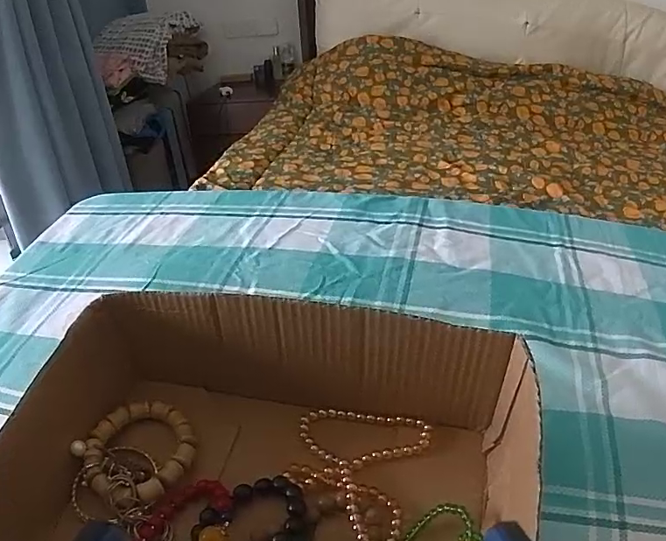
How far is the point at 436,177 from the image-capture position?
1432 mm

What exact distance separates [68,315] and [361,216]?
0.345 metres

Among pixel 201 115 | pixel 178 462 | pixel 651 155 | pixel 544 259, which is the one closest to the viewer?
pixel 178 462

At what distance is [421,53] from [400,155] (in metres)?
0.661

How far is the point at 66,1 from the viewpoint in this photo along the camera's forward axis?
156.2 centimetres

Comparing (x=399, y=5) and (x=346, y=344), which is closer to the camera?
(x=346, y=344)

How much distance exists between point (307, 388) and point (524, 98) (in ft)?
5.888

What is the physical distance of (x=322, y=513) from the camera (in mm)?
302

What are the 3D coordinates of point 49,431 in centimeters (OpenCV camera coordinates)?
(-18.8, 10.0, 30.9)

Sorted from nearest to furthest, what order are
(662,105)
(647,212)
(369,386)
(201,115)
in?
1. (369,386)
2. (647,212)
3. (662,105)
4. (201,115)

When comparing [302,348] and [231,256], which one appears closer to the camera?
[302,348]

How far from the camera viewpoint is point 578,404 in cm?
37.6

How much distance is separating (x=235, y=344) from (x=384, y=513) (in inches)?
5.97

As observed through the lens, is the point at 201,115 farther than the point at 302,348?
Yes

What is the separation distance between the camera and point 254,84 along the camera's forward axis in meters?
2.441

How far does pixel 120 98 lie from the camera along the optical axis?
6.658ft

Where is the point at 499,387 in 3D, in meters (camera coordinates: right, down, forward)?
(0.108, 0.072, 0.331)

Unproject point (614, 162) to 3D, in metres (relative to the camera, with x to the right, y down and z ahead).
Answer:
(0.906, -0.387, 1.559)

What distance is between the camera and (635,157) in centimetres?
160.8

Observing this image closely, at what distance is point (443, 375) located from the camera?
336 millimetres

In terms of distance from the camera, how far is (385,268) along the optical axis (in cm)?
53.6

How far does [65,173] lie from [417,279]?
1.598 meters

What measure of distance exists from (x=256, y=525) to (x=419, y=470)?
0.111 metres
